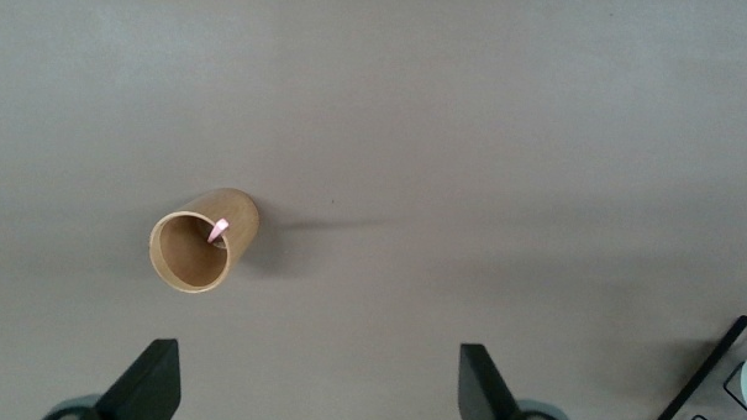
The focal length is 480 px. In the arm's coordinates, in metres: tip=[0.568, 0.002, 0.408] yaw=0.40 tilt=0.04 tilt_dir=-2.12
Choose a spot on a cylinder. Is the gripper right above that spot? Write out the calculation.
Cylinder: at (199, 240)
Where the gripper would land: (352, 182)
Gap right in the picture: about -0.175 m
Gap up in the picture: about -0.059 m
Picture right, in the arm's axes = (cos(yaw), sin(yaw)) = (cos(0.40), sin(0.40)) = (0.921, 0.389)
Picture up, in the arm's axes = (-sin(yaw), cos(yaw)) = (-0.389, 0.921)
Move = gap right * picture right + gap up * picture up = -0.175 * (0.921, 0.389) + (-0.059) * (-0.389, 0.921) = (-0.138, -0.122) m
New position = tip + move = (0.568, 0.002) + (-0.138, -0.122) = (0.430, -0.120) m
Length of the move = sqrt((-0.138)^2 + (-0.122)^2) = 0.184 m
Lined up (within 0.02 m)? 0.184 >= 0.02, so no
